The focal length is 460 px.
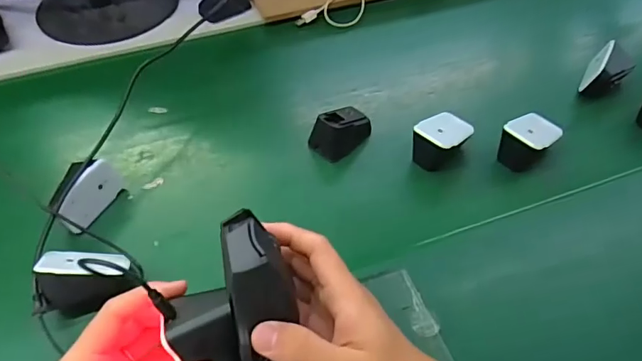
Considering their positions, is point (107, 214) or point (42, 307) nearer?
point (42, 307)

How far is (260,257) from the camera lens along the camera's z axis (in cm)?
25.2

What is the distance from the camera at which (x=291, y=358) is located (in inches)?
10.31

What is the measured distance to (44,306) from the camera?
1.219 feet

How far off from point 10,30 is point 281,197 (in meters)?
0.458

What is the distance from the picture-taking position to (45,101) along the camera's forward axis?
55.3 centimetres

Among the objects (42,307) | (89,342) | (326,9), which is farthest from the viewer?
(326,9)

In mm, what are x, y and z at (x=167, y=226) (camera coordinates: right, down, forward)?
(-149, 45, 449)

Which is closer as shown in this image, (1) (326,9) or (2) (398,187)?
(2) (398,187)

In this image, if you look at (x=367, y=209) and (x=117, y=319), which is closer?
(x=117, y=319)

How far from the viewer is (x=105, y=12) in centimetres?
62.5

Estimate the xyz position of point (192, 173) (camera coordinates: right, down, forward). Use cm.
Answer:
(-13.6, -0.7, 48.9)

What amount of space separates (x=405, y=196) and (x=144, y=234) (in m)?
0.265

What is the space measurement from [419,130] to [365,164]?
0.075 metres

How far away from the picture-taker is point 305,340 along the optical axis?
0.265m

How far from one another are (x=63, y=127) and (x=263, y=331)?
17.21 inches

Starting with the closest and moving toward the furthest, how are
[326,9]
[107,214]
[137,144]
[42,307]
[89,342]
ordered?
[89,342] → [42,307] → [107,214] → [137,144] → [326,9]

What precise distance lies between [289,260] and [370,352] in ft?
0.290

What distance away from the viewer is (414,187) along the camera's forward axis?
49.3 centimetres

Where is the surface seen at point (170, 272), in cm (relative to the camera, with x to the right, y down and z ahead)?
(-13.6, 8.3, 41.6)

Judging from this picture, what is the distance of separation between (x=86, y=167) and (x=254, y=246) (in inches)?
10.27

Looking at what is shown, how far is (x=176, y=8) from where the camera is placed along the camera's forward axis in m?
0.657

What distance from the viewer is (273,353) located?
0.262 meters
